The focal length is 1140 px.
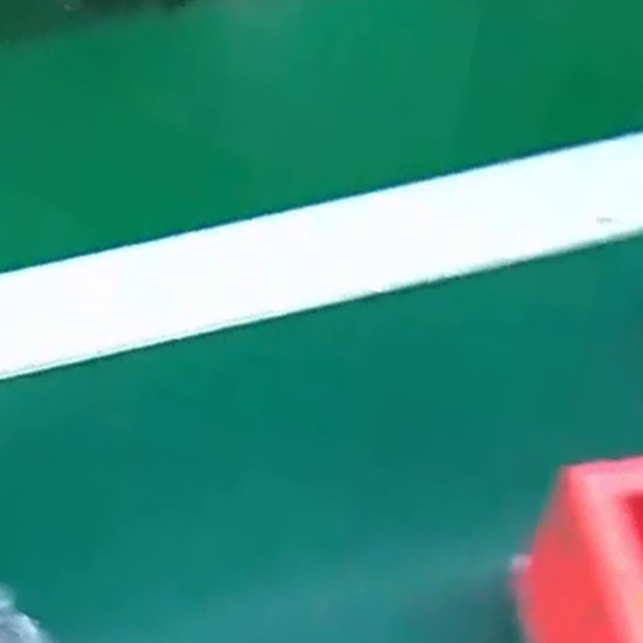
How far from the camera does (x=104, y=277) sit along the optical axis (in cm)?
44.8

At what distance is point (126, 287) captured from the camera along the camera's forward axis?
44.8 cm

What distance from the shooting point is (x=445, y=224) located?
48.6cm

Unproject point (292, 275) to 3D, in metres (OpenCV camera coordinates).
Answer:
(-0.012, -0.018, 0.468)

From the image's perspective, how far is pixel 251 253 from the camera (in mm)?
471

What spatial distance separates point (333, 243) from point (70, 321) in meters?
0.114

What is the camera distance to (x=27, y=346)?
43.7cm

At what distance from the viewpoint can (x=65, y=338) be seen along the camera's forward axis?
439mm

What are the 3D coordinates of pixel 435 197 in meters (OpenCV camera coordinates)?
(0.047, -0.052, 0.496)

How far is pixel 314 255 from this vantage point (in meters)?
0.474

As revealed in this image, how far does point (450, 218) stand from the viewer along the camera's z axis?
19.20 inches

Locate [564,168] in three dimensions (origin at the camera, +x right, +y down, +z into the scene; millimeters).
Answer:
(100, -63, 498)

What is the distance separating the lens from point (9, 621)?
1.092ft

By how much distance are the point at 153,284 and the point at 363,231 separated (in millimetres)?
92
